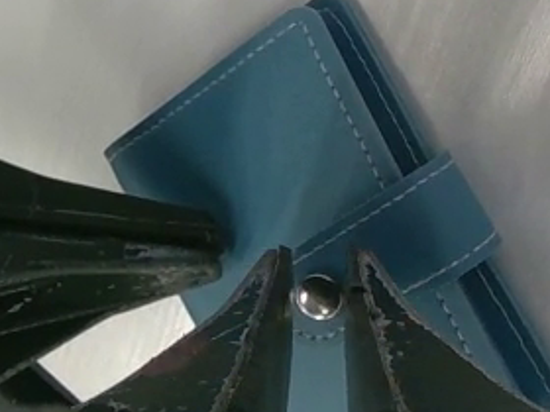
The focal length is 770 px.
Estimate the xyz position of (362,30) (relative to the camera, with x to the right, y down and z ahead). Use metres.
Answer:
(0.018, -0.037, 0.158)

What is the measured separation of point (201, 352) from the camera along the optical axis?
95mm

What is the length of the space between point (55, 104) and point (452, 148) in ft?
0.400

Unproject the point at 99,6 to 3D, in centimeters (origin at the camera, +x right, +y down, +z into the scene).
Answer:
(-4.6, -5.2, 20.4)

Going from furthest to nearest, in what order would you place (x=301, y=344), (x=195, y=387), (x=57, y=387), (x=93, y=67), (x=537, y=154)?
(x=57, y=387) > (x=93, y=67) > (x=301, y=344) > (x=537, y=154) > (x=195, y=387)

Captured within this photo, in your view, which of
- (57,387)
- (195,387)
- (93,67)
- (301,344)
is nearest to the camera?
(195,387)

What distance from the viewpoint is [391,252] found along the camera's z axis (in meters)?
0.151

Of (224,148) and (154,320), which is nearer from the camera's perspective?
(224,148)

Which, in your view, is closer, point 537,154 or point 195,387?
point 195,387

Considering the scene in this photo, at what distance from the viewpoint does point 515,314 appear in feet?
0.506

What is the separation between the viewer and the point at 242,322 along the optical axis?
0.105 m

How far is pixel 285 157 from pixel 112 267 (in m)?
0.042

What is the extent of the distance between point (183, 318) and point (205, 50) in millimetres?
77

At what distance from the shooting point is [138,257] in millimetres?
160

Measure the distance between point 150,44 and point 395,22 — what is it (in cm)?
7.0

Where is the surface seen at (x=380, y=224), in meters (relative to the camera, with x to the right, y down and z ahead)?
(0.021, 0.004, 0.151)

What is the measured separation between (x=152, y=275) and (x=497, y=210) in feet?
0.238

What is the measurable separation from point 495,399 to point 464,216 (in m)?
0.070

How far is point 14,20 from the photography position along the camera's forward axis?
0.737 ft

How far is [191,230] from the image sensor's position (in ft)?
0.556

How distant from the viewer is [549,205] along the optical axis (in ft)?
0.481

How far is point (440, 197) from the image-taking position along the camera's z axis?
14.6cm

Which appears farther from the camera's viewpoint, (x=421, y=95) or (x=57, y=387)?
(x=57, y=387)
